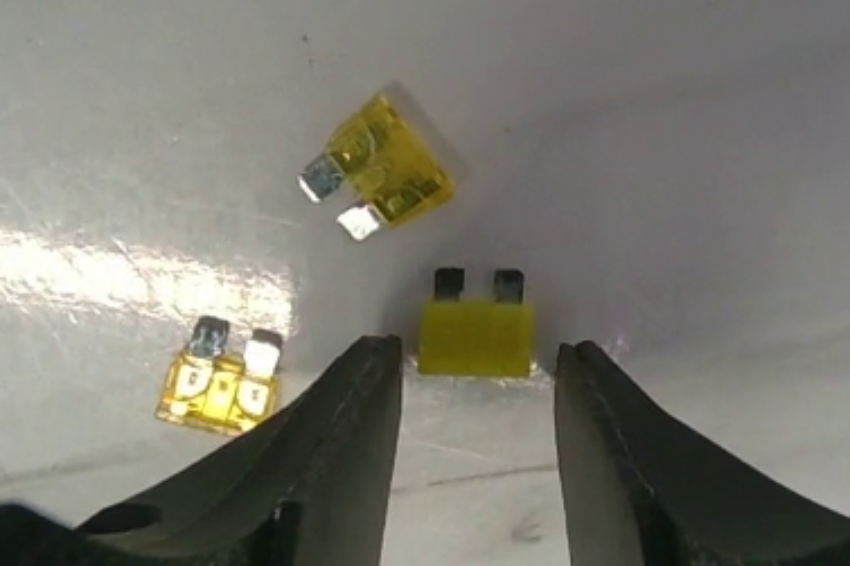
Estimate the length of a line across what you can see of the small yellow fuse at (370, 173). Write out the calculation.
Physical span ≈ 1.8 cm
Edges: (333, 131), (409, 218)
Span in the image = √((409 − 333)² + (218 − 131)²) = 116 px
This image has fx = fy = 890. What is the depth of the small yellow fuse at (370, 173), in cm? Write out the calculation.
Depth = focal length × physical span / span in the image = 890 × 1.8 / 116 = 13.8 cm
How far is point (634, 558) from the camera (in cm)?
7.5
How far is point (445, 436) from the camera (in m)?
0.159
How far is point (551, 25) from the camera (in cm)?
13.2
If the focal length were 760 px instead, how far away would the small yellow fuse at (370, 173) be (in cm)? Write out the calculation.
Depth = focal length × physical span / span in the image = 760 × 1.8 / 116 = 11.8 cm
